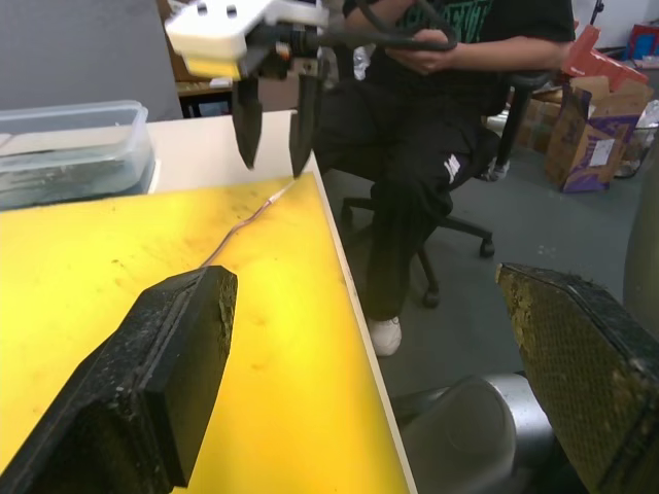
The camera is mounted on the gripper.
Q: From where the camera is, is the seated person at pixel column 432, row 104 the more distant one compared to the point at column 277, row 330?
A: Yep
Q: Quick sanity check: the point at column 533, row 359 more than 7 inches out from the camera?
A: Nope
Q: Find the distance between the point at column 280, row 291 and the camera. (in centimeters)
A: I'd say 25.7 centimeters.
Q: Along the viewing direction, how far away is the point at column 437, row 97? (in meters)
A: Maybe 1.035 meters.
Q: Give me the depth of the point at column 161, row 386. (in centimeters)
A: It's about 5.6 centimeters away.
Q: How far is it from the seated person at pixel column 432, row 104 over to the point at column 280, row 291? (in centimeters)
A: approx 91.5 centimeters
